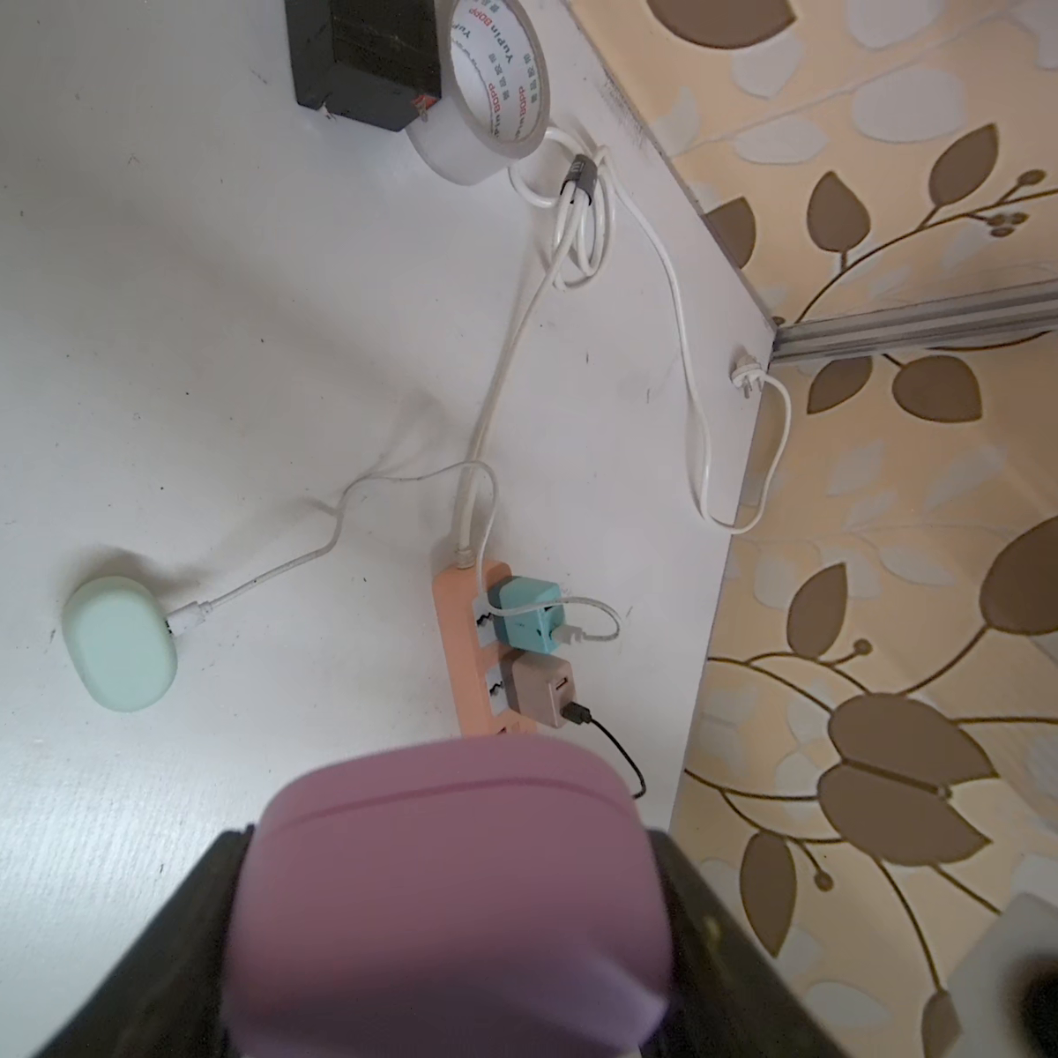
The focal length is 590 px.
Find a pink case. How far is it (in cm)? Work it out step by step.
Location: (449, 920)
Endpoints: (235, 896), (662, 896)
Apparent span = 662 - 235 = 427 px
Actual span: about 5.4 cm
Distance from the camera = focal length * actual span / apparent span = 590 * 5.4 / 427 = 7.5 cm
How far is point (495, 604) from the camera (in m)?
0.403
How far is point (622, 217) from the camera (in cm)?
52.6
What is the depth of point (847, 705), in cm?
63.5
